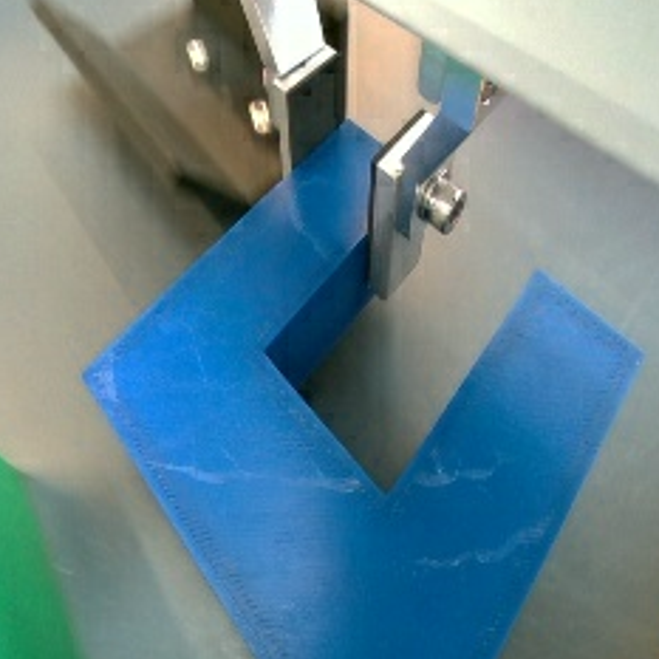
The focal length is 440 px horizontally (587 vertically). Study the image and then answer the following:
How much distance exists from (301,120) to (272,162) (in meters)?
0.05

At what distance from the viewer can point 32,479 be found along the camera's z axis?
143mm

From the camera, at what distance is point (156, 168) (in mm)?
153

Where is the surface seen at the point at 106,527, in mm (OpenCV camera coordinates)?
(-70, 47, 137)

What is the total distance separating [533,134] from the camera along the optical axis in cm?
20.9

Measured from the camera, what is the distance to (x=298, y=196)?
0.14 meters

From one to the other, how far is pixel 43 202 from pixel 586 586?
0.23 m

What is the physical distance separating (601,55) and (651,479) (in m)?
0.13

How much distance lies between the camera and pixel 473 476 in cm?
10.1

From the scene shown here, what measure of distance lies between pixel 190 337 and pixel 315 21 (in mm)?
82

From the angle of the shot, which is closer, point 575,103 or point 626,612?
point 575,103

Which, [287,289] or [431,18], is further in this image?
[287,289]

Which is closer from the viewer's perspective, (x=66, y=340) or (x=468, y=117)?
(x=468, y=117)

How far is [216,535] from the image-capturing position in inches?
3.89

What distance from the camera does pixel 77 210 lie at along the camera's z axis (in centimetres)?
19.1

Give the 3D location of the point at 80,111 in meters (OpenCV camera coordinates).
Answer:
(-0.126, -0.082, 0.218)

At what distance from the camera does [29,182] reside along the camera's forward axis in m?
0.20

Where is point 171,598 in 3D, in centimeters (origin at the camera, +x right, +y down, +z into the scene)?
(-4.6, 5.9, 12.9)

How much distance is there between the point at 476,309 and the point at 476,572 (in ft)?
0.30

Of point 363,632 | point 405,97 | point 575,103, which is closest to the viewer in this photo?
point 575,103

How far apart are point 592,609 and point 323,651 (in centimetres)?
8.6

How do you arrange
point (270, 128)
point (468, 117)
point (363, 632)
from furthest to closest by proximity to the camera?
1. point (270, 128)
2. point (468, 117)
3. point (363, 632)

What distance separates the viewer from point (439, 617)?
0.294 ft
